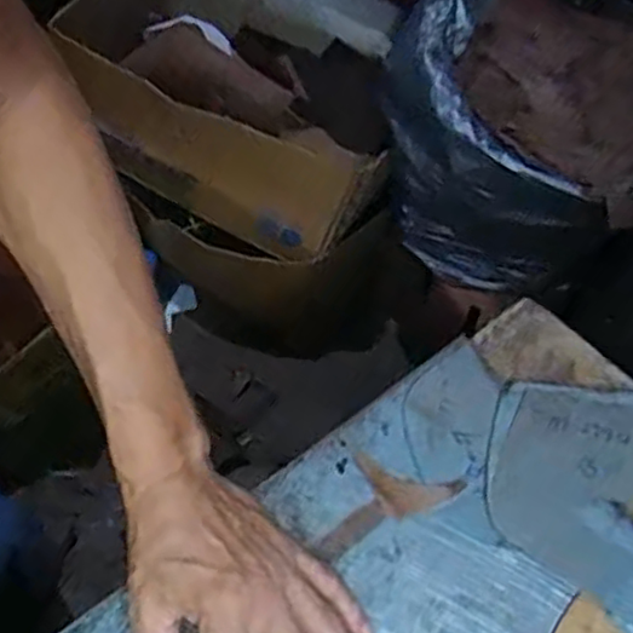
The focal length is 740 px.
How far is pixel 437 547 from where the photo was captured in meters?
0.442

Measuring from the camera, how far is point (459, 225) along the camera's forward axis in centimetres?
125.3

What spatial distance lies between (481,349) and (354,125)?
0.904 meters

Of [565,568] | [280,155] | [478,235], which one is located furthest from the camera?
[280,155]

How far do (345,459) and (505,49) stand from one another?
95.5cm

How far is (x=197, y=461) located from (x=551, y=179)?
2.834 feet

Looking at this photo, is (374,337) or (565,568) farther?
(374,337)

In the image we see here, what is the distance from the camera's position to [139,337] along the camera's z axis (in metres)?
0.385

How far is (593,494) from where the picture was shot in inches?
18.51

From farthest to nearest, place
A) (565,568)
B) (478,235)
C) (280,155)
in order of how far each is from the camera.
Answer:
(280,155) > (478,235) > (565,568)

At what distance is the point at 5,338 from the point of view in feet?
4.184

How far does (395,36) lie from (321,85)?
6.50 inches

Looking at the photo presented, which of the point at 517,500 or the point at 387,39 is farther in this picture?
the point at 387,39

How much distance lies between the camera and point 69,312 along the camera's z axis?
1.234 feet

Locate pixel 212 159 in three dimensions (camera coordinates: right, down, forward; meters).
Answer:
(-0.192, -0.289, 1.339)

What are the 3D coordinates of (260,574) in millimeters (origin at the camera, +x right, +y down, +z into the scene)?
(-29, 132, 378)

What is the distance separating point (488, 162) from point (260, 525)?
86.3 centimetres

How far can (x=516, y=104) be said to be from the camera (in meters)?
1.194

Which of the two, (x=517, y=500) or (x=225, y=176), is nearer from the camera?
(x=517, y=500)

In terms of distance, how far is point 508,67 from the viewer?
121.3 cm

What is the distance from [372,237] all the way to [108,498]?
0.675 meters

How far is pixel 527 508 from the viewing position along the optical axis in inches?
18.11

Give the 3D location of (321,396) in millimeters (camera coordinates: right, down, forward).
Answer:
(7, 162, 1508)
